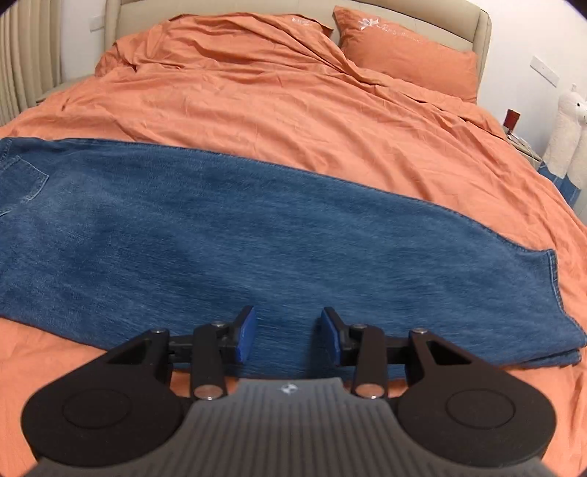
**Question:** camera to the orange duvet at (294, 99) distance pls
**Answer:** 50.4 cm.

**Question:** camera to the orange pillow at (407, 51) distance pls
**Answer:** 79.3 cm.

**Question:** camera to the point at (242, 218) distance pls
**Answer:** 24.7 cm.

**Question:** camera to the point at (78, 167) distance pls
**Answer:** 27.7 cm.

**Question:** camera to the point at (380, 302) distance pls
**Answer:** 19.9 cm.

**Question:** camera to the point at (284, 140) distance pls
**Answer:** 36.1 cm.

